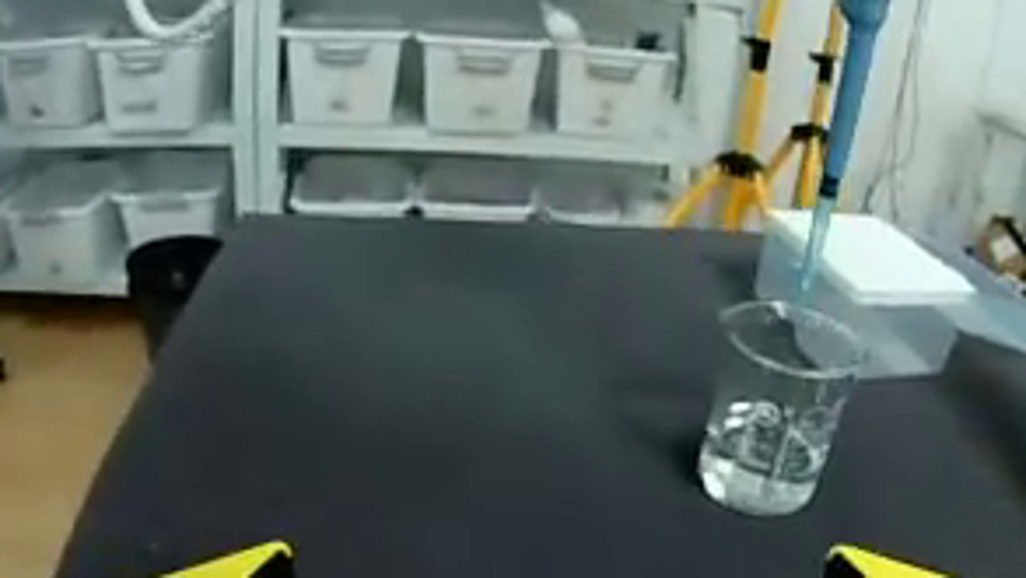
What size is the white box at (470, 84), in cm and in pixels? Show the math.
True size: about 24.8 cm
Endpoints: (426, 82), (535, 87)
Size in pixels = sqrt((535 - 426)^2 + (87 - 82)^2) = 109 px
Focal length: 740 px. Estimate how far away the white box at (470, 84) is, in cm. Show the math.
Depth = focal length * true size / size in pixels = 740 * 24.8 / 109 = 168.4 cm
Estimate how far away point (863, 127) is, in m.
2.40
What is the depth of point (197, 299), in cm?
44.6
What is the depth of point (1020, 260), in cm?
200.0
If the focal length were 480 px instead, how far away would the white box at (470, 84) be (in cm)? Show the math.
Depth = focal length * true size / size in pixels = 480 * 24.8 / 109 = 109.2 cm
